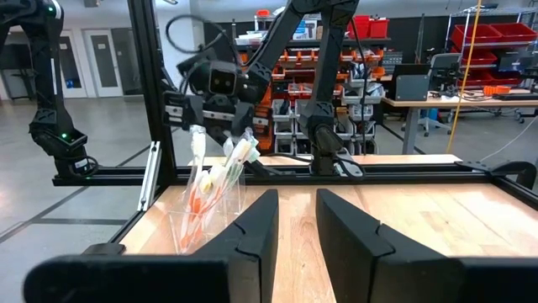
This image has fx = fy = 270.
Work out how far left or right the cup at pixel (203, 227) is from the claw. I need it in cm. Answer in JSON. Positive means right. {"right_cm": -11.4}
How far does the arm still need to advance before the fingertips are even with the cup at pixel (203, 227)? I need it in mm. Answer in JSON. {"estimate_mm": 247}
